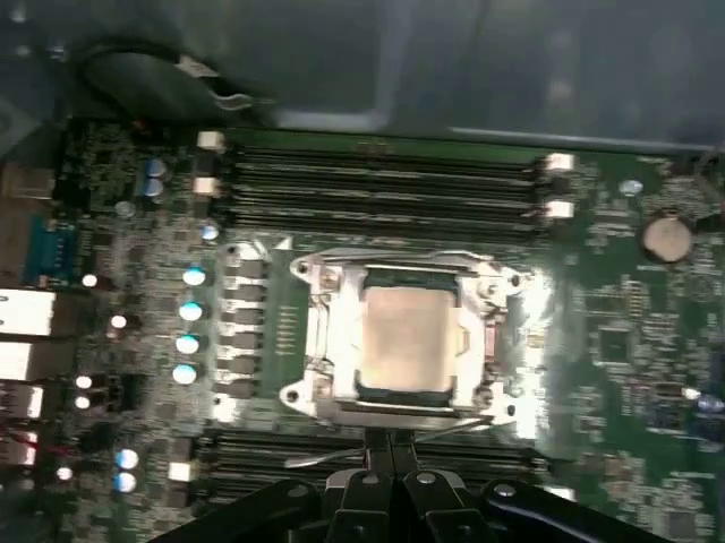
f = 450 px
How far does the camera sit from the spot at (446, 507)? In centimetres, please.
Along the camera's viewing axis, the spot at (446, 507) is 9.8 centimetres out.

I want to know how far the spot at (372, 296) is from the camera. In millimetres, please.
The spot at (372, 296) appears at a camera distance of 190 millimetres.

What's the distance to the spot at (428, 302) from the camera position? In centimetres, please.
From the lens, the spot at (428, 302) is about 19.0 centimetres away.

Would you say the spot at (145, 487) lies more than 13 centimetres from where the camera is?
Yes

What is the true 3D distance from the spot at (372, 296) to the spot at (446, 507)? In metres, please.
A string stretched from the spot at (372, 296) to the spot at (446, 507) would measure 0.102 metres.

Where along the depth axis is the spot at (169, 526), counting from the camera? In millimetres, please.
Looking through the camera, the spot at (169, 526) is about 186 millimetres away.

